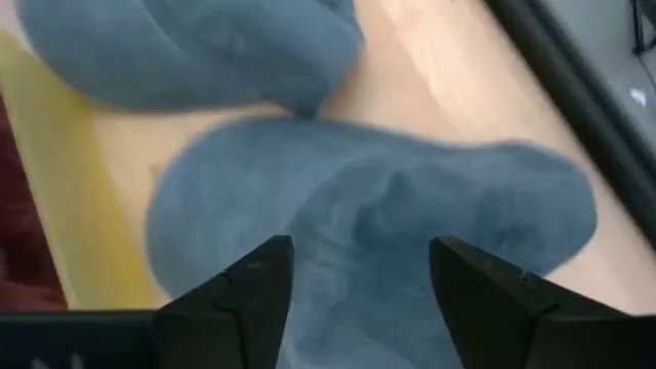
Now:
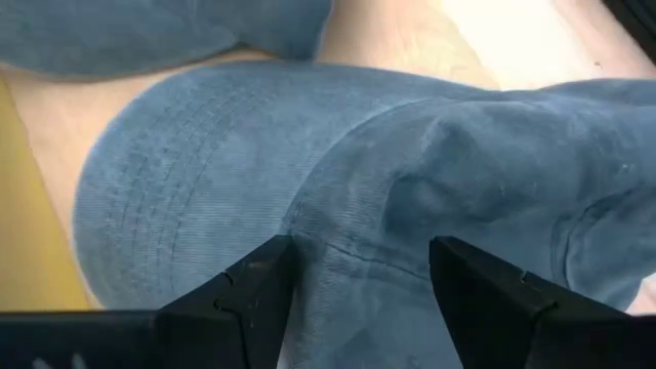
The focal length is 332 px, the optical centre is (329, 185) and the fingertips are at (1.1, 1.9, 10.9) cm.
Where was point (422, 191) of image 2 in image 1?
[379, 216]
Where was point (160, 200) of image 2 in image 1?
[203, 216]
